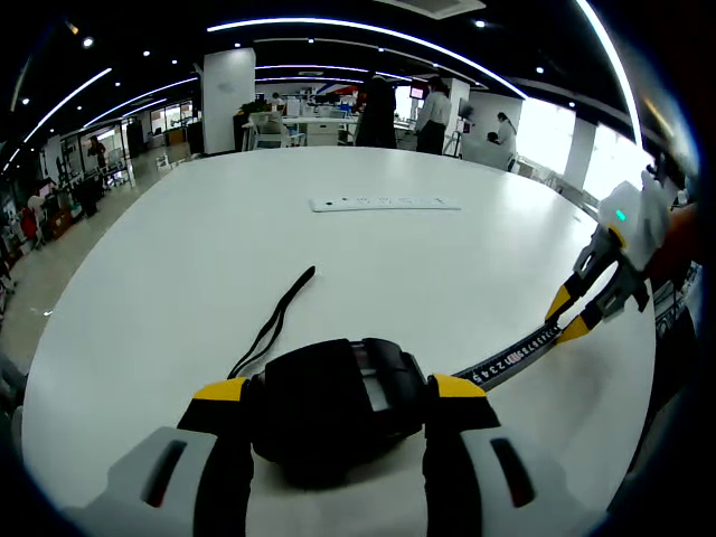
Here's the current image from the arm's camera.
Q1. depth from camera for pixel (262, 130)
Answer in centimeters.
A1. 230.8cm, roughly.

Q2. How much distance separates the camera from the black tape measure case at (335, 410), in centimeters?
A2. That's 7.0cm.

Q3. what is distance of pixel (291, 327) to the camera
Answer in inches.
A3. Somewhere near 7.4in.

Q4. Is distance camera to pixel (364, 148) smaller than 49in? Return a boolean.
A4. True

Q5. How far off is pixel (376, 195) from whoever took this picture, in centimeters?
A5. Close to 43.5cm.

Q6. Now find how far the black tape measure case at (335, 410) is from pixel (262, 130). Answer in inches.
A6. Approximately 118.4in.

